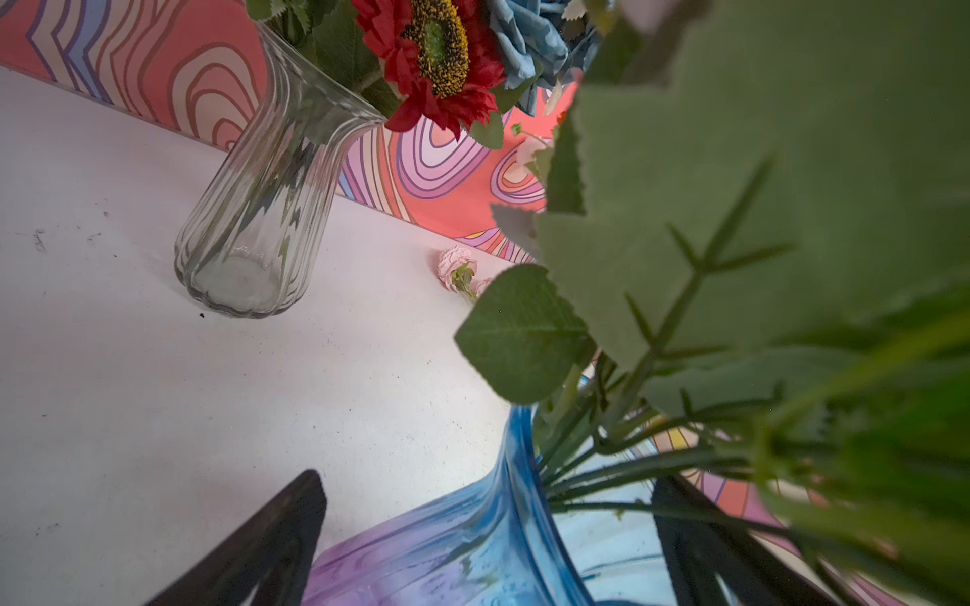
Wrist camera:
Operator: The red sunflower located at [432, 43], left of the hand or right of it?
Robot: Left.
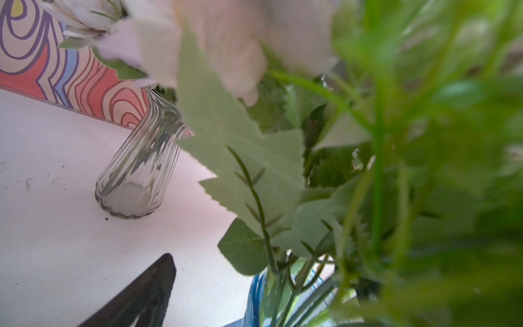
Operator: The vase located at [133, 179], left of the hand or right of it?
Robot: Left.
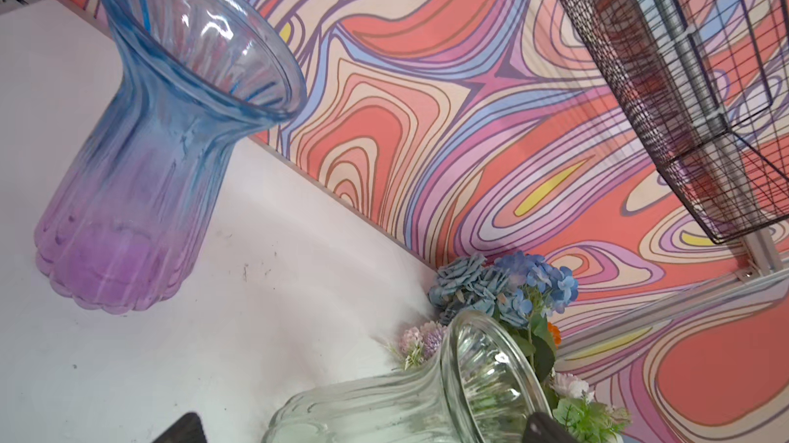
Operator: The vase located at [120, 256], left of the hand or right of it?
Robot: Left.
